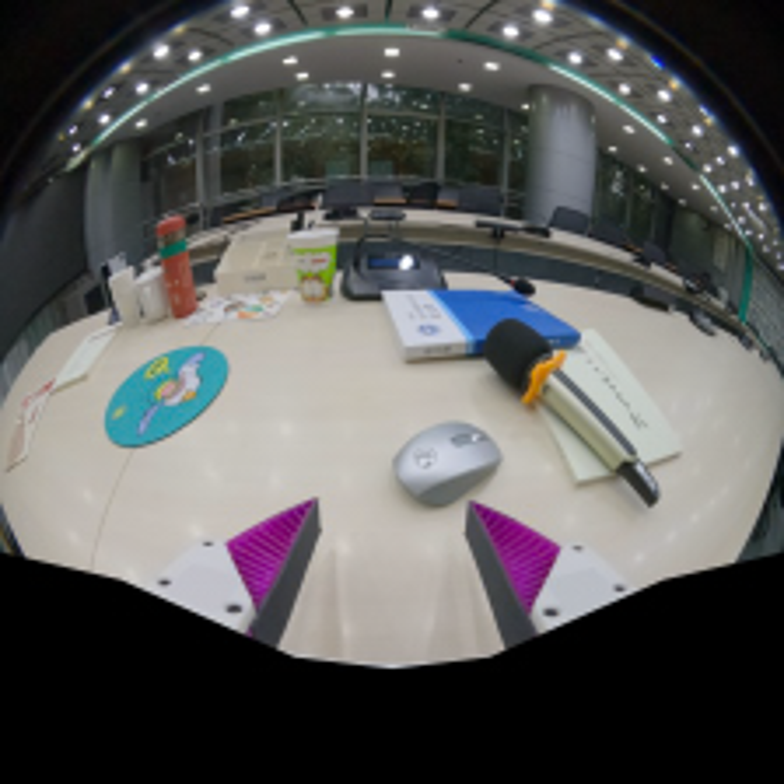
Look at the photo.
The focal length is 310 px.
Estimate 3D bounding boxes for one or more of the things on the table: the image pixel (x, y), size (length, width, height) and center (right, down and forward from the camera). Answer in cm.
1. silver computer mouse: [446, 460], [8.2, 5.6, 3.4], [4.5, 6.2, 24.7] cm

